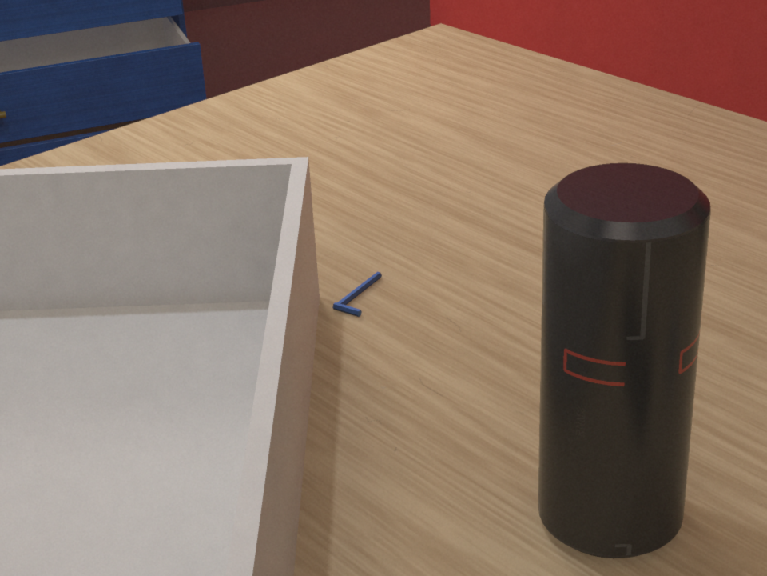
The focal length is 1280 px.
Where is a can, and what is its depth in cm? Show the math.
Pixel: (619, 354)
Edges: (619, 558), (628, 163)
Size in the image = √((628 - 619)² + (558 - 163)²) = 395 px
True size ≈ 13.9 cm
Depth = focal length × true size / size in the image = 1280 × 13.9 / 395 = 45.0 cm
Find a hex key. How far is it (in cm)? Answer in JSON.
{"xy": [354, 294], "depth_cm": 62.9}
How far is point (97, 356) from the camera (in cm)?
58.9
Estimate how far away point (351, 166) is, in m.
0.770
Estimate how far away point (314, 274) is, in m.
0.606
